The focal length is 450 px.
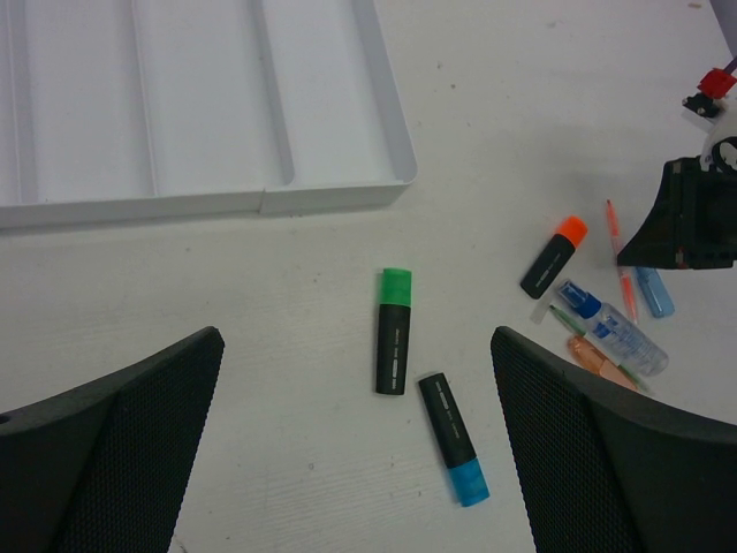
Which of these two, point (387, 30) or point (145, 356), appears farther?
point (387, 30)

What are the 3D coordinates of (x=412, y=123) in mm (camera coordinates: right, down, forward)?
(37, -157, 451)

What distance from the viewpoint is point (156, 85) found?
36.5 centimetres

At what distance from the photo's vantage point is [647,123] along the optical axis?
0.580 metres

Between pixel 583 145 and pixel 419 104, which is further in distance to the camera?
pixel 583 145

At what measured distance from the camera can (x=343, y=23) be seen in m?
0.450

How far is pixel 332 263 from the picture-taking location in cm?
38.3

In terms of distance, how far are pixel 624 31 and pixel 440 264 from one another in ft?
1.576

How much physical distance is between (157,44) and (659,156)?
584 millimetres

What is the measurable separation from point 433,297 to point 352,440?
14.1cm

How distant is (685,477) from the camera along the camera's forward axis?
0.061m

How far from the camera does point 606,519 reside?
8.0 cm

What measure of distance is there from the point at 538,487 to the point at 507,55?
1.750ft

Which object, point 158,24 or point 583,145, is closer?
point 158,24

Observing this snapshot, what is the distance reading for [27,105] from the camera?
0.327 metres

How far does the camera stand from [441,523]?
35.5 cm

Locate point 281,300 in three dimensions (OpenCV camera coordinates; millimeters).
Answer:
(-75, 16, 360)

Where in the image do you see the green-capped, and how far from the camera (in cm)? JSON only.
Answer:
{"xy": [393, 334], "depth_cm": 36.8}
